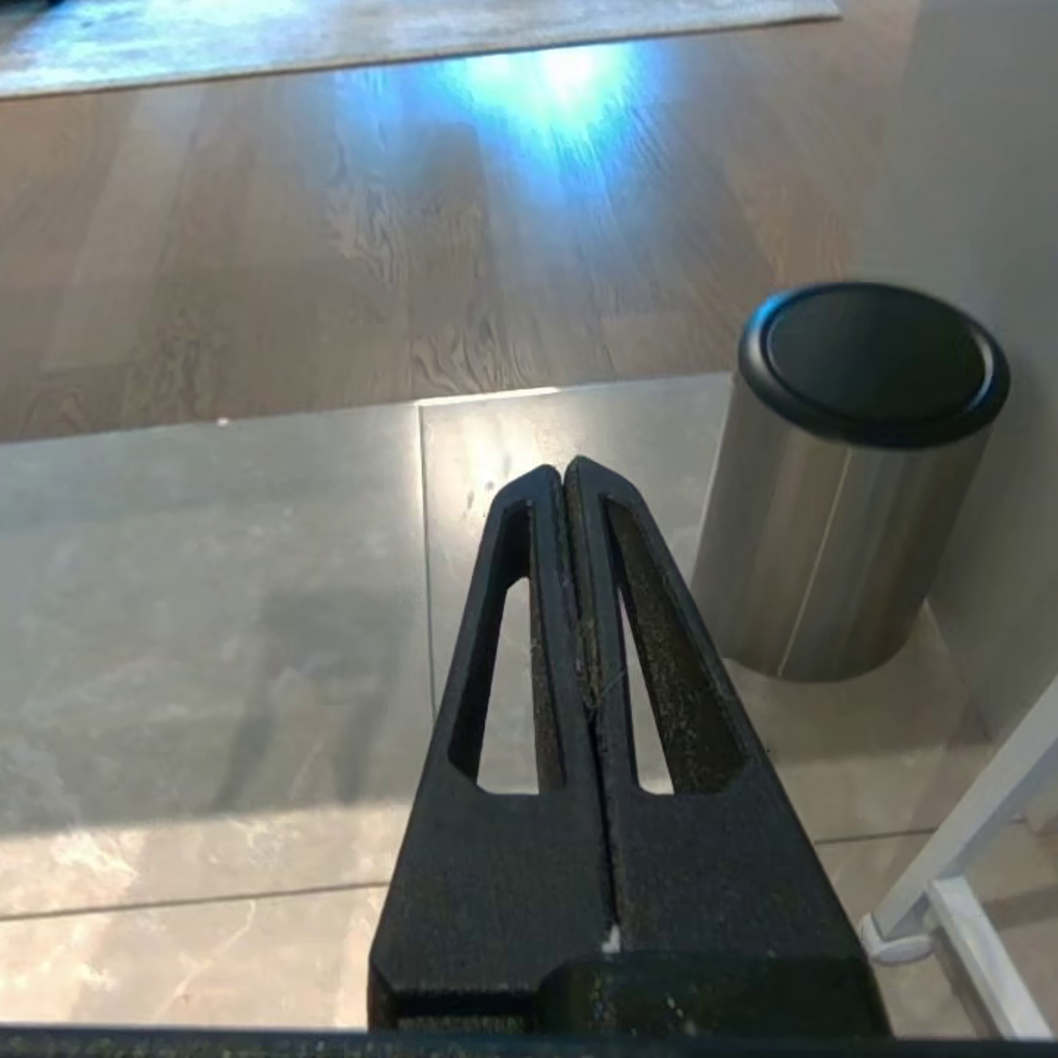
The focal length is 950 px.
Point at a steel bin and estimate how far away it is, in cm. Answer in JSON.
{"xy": [845, 485], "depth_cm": 70.3}
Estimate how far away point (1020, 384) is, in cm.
72.6
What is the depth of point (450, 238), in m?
1.353
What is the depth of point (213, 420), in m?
1.137
